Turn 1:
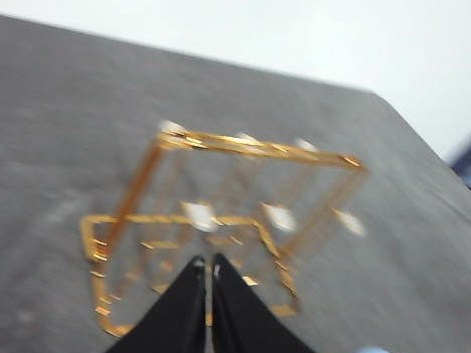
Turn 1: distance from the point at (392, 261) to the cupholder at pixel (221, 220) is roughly 28.2 centimeters
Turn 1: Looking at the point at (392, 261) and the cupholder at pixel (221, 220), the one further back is the point at (392, 261).
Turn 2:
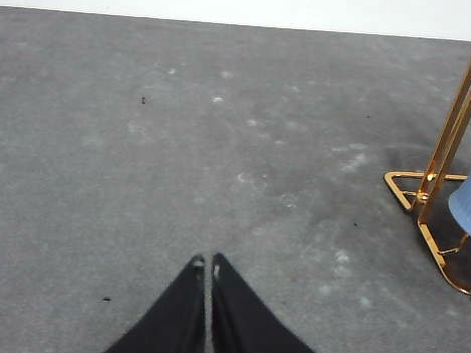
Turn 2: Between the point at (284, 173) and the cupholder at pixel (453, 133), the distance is 12.6 centimeters.
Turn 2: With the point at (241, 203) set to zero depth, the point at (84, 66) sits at 16.9 centimeters.
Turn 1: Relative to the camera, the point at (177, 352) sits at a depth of 7.9 centimeters.
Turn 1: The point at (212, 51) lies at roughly 87.0 centimeters from the camera.
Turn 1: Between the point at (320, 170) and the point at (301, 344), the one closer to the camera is the point at (301, 344).
